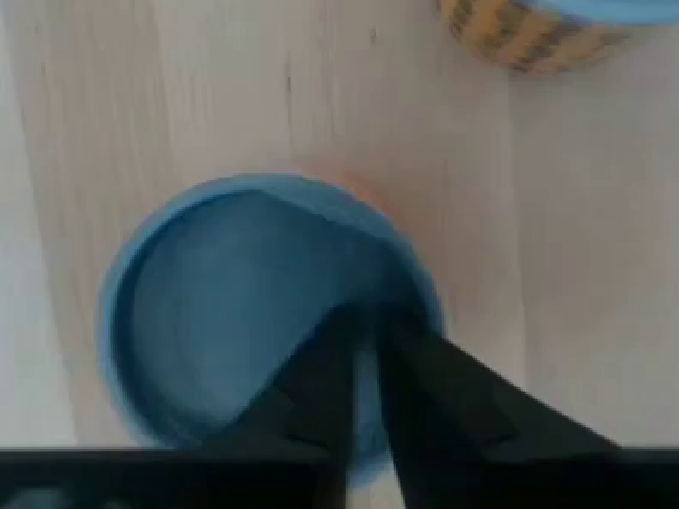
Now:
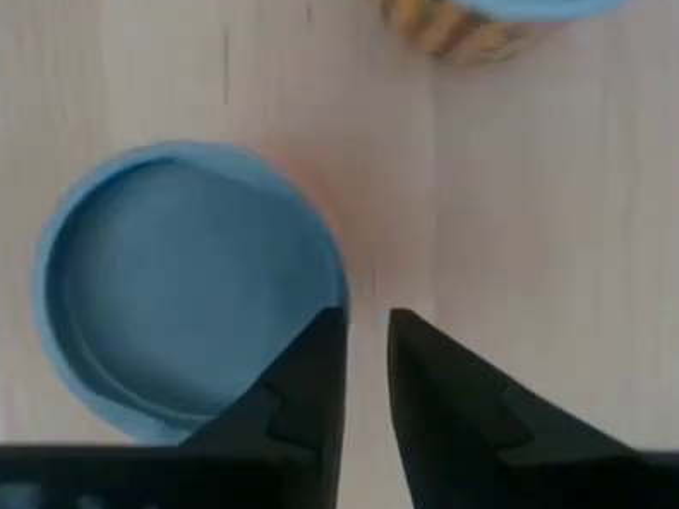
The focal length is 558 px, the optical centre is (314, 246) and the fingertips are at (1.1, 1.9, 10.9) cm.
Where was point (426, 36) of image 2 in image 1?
[505, 49]
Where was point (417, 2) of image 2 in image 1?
[497, 15]
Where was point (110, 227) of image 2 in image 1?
[179, 263]
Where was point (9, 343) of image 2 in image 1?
[80, 376]
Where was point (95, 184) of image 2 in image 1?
[162, 222]
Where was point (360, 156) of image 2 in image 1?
[436, 176]
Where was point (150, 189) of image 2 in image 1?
[218, 222]
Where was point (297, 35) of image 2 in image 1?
[364, 58]
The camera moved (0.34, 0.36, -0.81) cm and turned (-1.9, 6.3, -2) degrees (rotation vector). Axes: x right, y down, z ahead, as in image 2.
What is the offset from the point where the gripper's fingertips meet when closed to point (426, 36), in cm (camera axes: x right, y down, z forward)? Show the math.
In image 1: (505, 49)
Lens distortion: small
Without the rotation = (505, 49) rotated by (1.9, -6.3, 2) degrees = (447, 40)
Shift in x = 447 − 426 = 21 px
Pixels from centre = 447 − 314 = 133 px
Depth = (focal length × move right − pixels from centre × move ahead) ÷ shift = (558 × 0.34 − 133 × (-0.81)) ÷ 21 = (189.72 − (-107.73)) ÷ 21 = 297.45 ÷ 21 = 14.2 cm
Right of the camera = (x − centre x) × depth ÷ focal length = (426 − 314) × 14.2 ÷ 558 = 2.9 cm
Down from the camera = (y − centre y) × depth ÷ focal length = (36 − 246) × 14.2 ÷ 558 = -5.3 cm
Offset = (right, down, depth) − fingertips = (2.9, -5.3, 14.2) − (1.1, 1.9, 10.9) = (1.8, -7.2, 3.3) cm
Between the fingers? no
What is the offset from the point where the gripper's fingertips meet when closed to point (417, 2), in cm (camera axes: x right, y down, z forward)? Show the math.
In image 1: (497, 15)
Lens distortion: small
Without the rotation = (497, 15) rotated by (1.9, -6.3, 2) degrees = (441, 6)
Shift in x = 441 − 417 = 24 px
Pixels from centre = 441 − 314 = 127 px
Depth = (focal length × move right − pixels from centre × move ahead) ÷ shift = (558 × 0.34 − 127 × (-0.81)) ÷ 24 = (189.72 − (-102.87)) ÷ 24 = 292.59 ÷ 24 = 12.2 cm
Right of the camera = (x − centre x) × depth ÷ focal length = (417 − 314) × 12.2 ÷ 558 = 2.3 cm
Down from the camera = (y − centre y) × depth ÷ focal length = (2 − 246) × 12.2 ÷ 558 = -5.3 cm
Offset = (right, down, depth) − fingertips = (2.3, -5.3, 12.2) − (1.1, 1.9, 10.9) = (1.2, -7.2, 1.3) cm
Between the fingers? no
